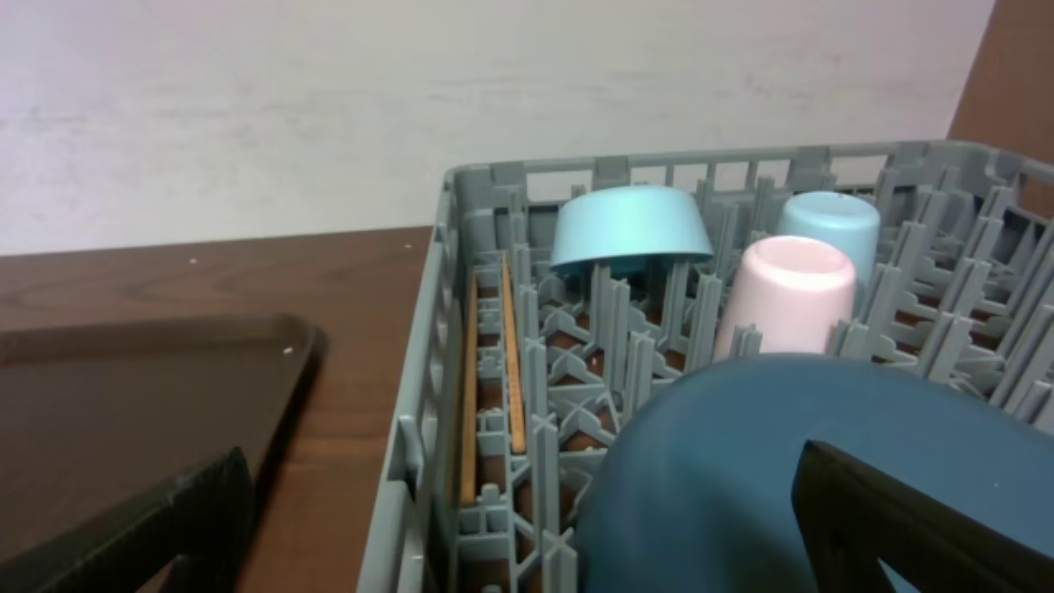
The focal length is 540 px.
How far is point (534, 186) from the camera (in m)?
0.52
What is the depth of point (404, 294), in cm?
48.5
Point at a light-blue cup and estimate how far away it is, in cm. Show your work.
Position in the image: (829, 216)
Endpoints: (796, 196), (873, 259)
Size in pixels = √((873 - 796)² + (259 - 196)²) = 99 px
Actual size ≈ 6.3 cm
Distance = focal length · actual size / size in pixels = 540 · 6.3 / 99 = 34.4 cm
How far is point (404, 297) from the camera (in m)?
0.48
